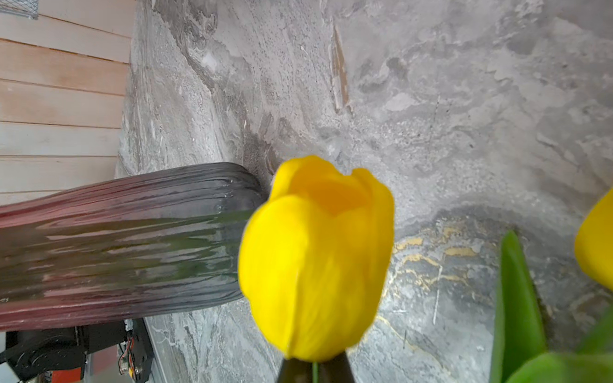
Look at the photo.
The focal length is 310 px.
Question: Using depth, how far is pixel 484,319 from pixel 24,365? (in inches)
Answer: ~21.6 inches.

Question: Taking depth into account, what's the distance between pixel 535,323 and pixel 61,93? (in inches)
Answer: ~30.2 inches.

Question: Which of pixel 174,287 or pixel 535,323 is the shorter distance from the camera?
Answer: Pixel 535,323.

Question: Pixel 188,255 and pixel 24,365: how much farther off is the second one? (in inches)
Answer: ~8.8 inches.

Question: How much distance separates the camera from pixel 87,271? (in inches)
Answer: ~7.3 inches.

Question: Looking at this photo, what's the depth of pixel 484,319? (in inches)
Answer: ~5.5 inches.

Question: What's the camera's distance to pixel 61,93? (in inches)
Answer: ~23.6 inches.

